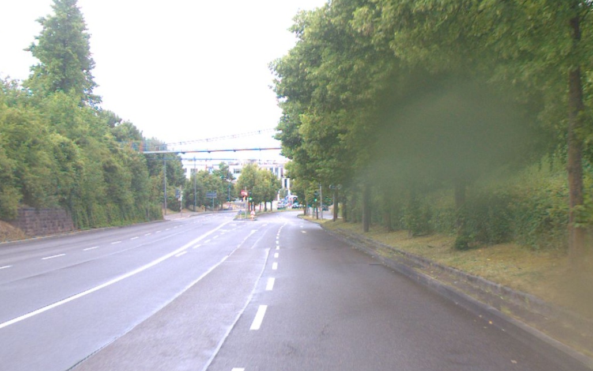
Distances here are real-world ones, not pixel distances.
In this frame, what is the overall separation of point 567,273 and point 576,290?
160 centimetres

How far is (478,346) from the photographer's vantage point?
413 inches

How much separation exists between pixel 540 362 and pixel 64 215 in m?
42.8

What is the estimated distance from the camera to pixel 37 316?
44.0 feet

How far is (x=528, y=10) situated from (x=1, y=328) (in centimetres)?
938

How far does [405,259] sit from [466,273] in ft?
24.8

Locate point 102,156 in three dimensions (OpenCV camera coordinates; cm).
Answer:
(-1256, -177, 6143)

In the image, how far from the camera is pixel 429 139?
69.3 feet

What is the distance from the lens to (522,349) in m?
10.2

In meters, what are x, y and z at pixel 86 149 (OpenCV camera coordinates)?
(-14.05, -2.28, 63.30)

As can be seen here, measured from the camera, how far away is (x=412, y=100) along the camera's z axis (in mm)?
24326

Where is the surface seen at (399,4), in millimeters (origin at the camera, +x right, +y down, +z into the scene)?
(1474, -2455, 13238)

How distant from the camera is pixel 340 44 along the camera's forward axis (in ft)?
76.9

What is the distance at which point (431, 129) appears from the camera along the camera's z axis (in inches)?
844

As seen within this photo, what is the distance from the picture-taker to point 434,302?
1538 centimetres

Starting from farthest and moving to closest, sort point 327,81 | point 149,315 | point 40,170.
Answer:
point 40,170, point 327,81, point 149,315

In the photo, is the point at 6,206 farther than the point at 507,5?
Yes

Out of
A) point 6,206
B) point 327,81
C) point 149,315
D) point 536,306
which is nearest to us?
point 536,306

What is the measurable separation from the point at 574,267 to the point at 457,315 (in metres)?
2.00

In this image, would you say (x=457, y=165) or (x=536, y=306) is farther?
(x=457, y=165)

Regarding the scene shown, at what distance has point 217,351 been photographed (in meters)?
10.3

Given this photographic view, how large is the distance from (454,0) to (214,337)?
569 centimetres

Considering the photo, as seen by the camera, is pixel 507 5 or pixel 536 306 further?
pixel 507 5
